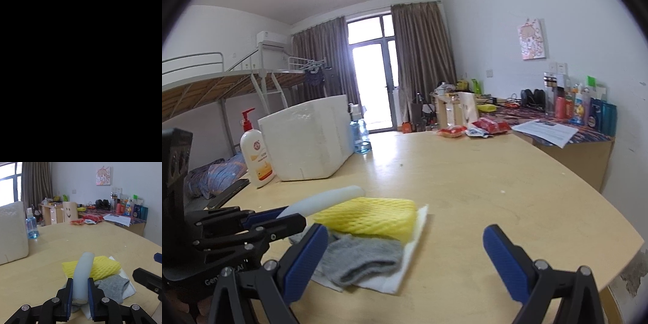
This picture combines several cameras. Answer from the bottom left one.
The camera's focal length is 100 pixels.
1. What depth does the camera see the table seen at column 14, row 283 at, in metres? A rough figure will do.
0.17
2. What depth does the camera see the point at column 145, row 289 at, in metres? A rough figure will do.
0.16
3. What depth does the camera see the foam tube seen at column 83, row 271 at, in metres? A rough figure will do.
0.12
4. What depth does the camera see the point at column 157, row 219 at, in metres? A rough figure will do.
0.79
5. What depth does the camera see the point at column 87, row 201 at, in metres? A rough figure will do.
1.71
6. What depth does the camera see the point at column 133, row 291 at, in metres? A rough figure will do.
0.16
